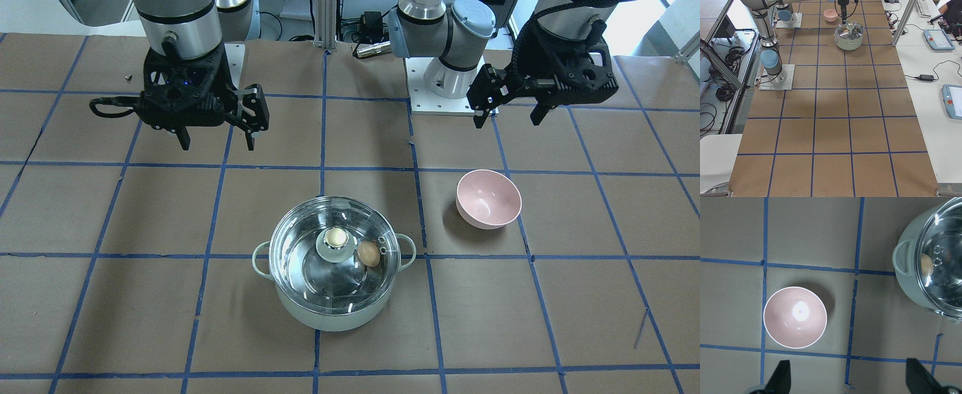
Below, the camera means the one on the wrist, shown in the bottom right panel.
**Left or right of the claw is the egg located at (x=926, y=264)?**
Right

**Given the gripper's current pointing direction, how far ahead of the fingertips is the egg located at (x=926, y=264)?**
26.8 centimetres

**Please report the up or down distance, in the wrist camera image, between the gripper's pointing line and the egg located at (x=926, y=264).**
Up by 9.7 centimetres

